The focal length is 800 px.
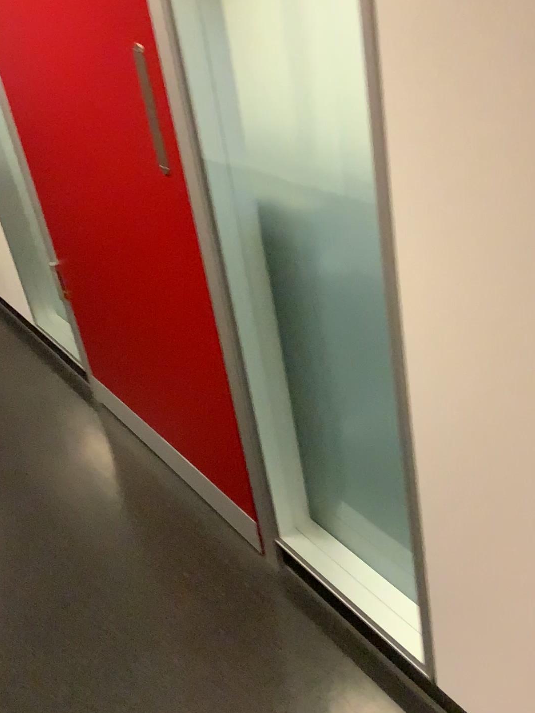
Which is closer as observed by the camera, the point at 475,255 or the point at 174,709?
the point at 475,255

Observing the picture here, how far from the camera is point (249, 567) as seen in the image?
71.9 inches

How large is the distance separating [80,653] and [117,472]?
609mm

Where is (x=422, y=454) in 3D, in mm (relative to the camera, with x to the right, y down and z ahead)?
(218, 137, 1143)

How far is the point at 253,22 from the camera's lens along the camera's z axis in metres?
1.24

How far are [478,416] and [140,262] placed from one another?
957 millimetres

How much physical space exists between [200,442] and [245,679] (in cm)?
54

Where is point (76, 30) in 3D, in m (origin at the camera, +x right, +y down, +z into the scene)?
(-0.37, -0.63, 1.49)

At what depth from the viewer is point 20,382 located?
2.73 meters

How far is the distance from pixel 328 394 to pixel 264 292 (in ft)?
0.73

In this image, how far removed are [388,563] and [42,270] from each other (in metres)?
1.59

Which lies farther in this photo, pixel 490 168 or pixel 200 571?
pixel 200 571

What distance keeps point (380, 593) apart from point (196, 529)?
57cm

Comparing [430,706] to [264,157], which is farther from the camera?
[430,706]

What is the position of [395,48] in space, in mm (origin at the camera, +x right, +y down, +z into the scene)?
(138, -330, 847)

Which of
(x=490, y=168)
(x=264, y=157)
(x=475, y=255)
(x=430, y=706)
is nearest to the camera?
(x=490, y=168)

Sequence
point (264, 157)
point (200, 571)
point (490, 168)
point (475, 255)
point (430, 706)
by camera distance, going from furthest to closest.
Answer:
1. point (200, 571)
2. point (430, 706)
3. point (264, 157)
4. point (475, 255)
5. point (490, 168)

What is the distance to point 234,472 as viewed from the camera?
1814mm

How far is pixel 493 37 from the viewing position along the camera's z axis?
29.3 inches

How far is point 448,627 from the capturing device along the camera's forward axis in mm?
1283

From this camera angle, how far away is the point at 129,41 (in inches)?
52.0

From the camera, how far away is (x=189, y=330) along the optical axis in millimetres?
1661

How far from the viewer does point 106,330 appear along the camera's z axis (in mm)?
2164
